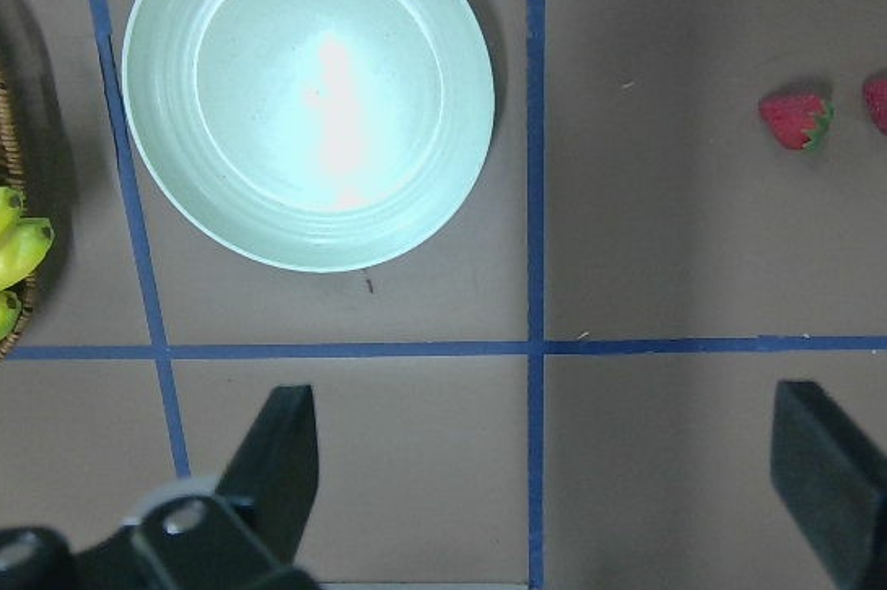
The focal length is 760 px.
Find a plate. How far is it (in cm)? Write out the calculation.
Location: (306, 80)
Edge pixels: (122, 85), (492, 85)
Apparent size = 492 − 122 = 370 px
Physical size ≈ 19.5 cm
Distance = focal length × physical size ÷ apparent size = 760 × 19.5 ÷ 370 = 40.1 cm
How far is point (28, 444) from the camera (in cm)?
51.2
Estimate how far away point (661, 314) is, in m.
0.47
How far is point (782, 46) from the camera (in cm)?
41.2
